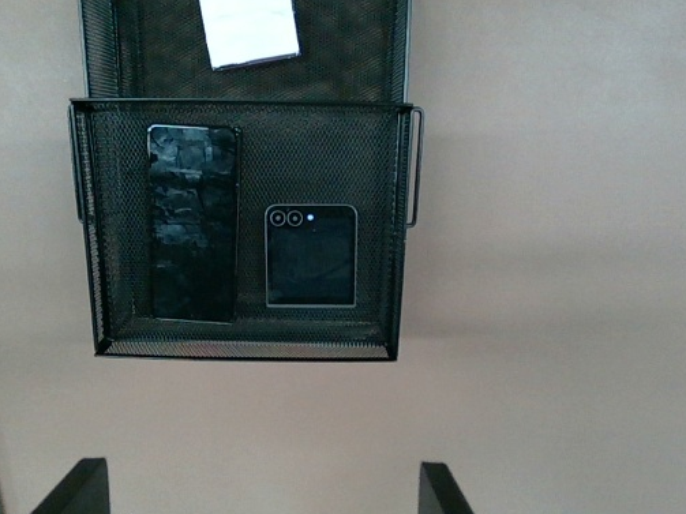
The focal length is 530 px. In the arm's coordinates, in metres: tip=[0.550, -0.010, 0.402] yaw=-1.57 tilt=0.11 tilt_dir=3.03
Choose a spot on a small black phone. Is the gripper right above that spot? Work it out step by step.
Small black phone: pixel (310, 257)
Going straight down, the gripper lands at: (290, 281)
Error right in the image ≈ 0.016 m
Error up in the image ≈ 0.020 m
Image right, in the arm's axes = (cos(yaw), sin(yaw)) = (cos(-1.57), sin(-1.57)) = (0.001, -1.000)
Image up, in the arm's axes = (-sin(yaw), cos(yaw)) = (1.000, 0.001)
Move = error right × image right + error up × image up = 0.016 × (0.001, -1.000) + 0.020 × (1.000, 0.001) = (0.020, -0.016) m
Target = tip + move = (0.550, -0.010) + (0.020, -0.016) = (0.570, -0.026) m
Length of the move = √(0.020² + (-0.016)²) = 0.026 m
Lined up (within 0.02 m)? 0.026 ≥ 0.02, so no
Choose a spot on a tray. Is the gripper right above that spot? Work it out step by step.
Tray: pixel (247, 348)
Going straight down, the gripper lands at: (290, 281)
Error right in the image ≈ -0.037 m
Error up in the image ≈ -0.056 m
Image right, in the arm's axes = (cos(yaw), sin(yaw)) = (cos(-1.57), sin(-1.57)) = (0.001, -1.000)
Image up, in the arm's axes = (-sin(yaw), cos(yaw)) = (1.000, 0.001)
Move = error right × image right + error up × image up = -0.037 × (0.001, -1.000) + (-0.056) × (1.000, 0.001) = (-0.056, 0.037) m
Target = tip + move = (0.550, -0.010) + (-0.056, 0.037) = (0.494, 0.027) m
Length of the move = √((-0.056)² + 0.037²) = 0.067 m
Lined up (within 0.02 m)? 0.067 ≥ 0.02, so no
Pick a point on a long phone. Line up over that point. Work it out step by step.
Long phone: pixel (192, 221)
Going straight down, the gripper lands at: (290, 281)
Error right in the image ≈ -0.076 m
Error up in the image ≈ 0.049 m
Image right, in the arm's axes = (cos(yaw), sin(yaw)) = (cos(-1.57), sin(-1.57)) = (0.001, -1.000)
Image up, in the arm's axes = (-sin(yaw), cos(yaw)) = (1.000, 0.001)
Move = error right × image right + error up × image up = -0.076 × (0.001, -1.000) + 0.049 × (1.000, 0.001) = (0.049, 0.076) m
Target = tip + move = (0.550, -0.010) + (0.049, 0.076) = (0.599, 0.066) m
Length of the move = √(0.049² + 0.076²) = 0.090 m
Lined up before moving (within 0.02 m)? 0.090 ≥ 0.02, so no
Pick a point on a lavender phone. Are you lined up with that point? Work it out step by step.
Lavender phone: pixel (247, 10)
Going straight down, the gripper lands at: (290, 281)
Error right in the image ≈ -0.033 m
Error up in the image ≈ 0.214 m
Image right, in the arm's axes = (cos(yaw), sin(yaw)) = (cos(-1.57), sin(-1.57)) = (0.001, -1.000)
Image up, in the arm's axes = (-sin(yaw), cos(yaw)) = (1.000, 0.001)
Move = error right × image right + error up × image up = -0.033 × (0.001, -1.000) + 0.214 × (1.000, 0.001) = (0.214, 0.033) m
Target = tip + move = (0.550, -0.010) + (0.214, 0.033) = (0.764, 0.023) m
Length of the move = √(0.214² + 0.033²) = 0.217 m
Lined up (within 0.02 m)? 0.217 ≥ 0.02, so no
